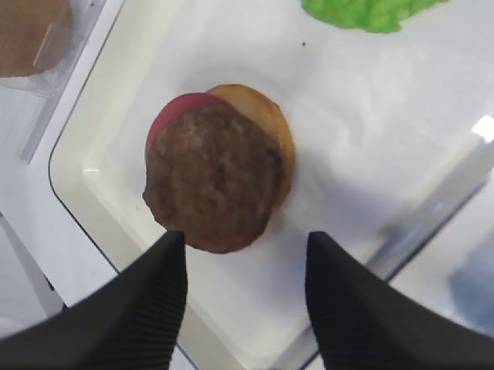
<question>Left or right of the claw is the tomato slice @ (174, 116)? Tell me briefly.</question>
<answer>Left!</answer>
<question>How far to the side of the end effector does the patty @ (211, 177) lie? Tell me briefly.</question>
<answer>It comes to 2.0 cm left.</answer>
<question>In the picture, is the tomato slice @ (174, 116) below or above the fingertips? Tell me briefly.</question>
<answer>The tomato slice @ (174, 116) appears above the fingertips in the picture.</answer>
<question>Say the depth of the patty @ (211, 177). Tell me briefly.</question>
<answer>Roughly 21.6 cm.</answer>
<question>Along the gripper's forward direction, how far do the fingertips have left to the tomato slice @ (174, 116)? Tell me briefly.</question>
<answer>It's 13.3 cm.</answer>
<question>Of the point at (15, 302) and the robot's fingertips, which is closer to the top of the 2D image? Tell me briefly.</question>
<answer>The robot's fingertips are nearer the top of the 2D image than the point at (15, 302).</answer>
